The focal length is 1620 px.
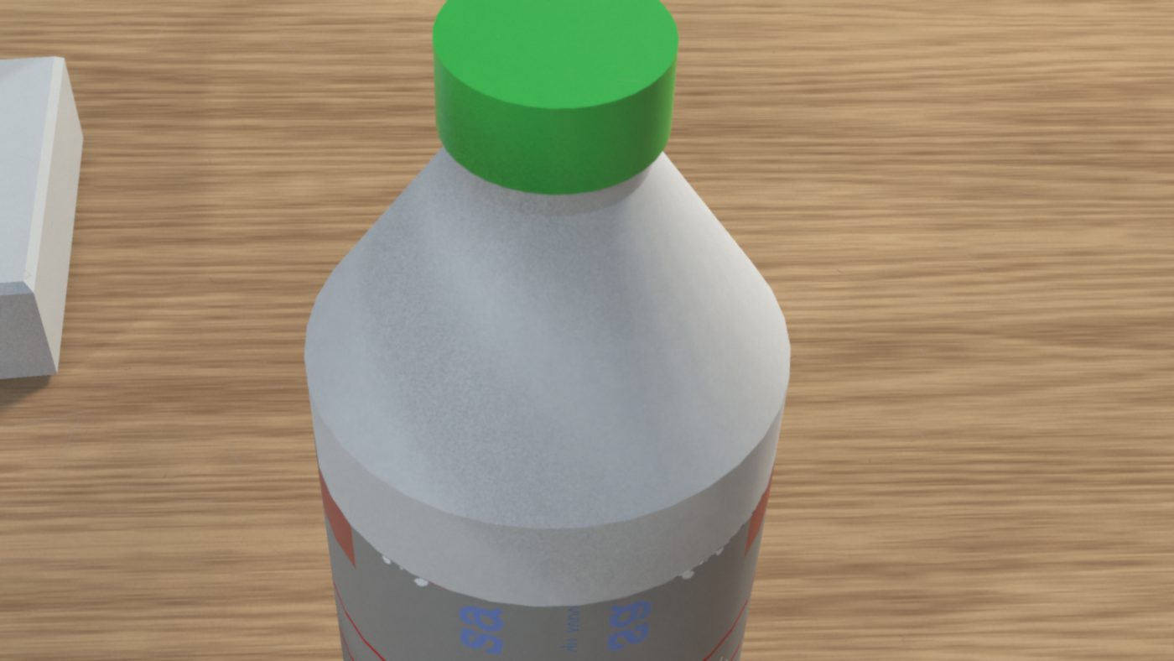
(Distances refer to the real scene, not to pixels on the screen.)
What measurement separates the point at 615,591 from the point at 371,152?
0.254 metres

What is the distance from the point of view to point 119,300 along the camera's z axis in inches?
16.01

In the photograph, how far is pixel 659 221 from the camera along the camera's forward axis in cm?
20.8

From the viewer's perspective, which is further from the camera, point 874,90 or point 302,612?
point 874,90

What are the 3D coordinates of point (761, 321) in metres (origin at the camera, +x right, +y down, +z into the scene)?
(0.024, -0.001, 0.226)

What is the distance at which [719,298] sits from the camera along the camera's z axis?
0.710 feet

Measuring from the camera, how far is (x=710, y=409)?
8.43 inches

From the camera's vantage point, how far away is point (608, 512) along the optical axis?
0.688 ft

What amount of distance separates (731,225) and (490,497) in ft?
0.778

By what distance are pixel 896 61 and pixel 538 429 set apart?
12.43 inches

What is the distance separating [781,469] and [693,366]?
16.8 centimetres

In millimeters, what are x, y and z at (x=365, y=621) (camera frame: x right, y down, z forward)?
(-34, 44, 245)

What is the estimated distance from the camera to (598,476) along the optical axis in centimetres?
20.8

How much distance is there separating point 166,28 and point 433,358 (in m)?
0.316

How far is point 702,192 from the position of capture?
0.444 m

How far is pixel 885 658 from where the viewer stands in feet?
1.112

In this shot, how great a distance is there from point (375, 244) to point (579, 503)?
46 mm

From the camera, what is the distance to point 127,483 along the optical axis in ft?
1.199

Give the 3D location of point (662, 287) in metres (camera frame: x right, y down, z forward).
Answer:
(0.010, -0.006, 0.208)

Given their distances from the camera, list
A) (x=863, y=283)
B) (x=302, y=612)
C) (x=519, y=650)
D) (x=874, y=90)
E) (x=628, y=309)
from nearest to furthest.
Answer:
(x=628, y=309) < (x=519, y=650) < (x=302, y=612) < (x=863, y=283) < (x=874, y=90)

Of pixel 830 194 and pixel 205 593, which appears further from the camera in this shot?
pixel 830 194

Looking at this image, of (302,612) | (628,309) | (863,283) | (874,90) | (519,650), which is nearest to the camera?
(628,309)
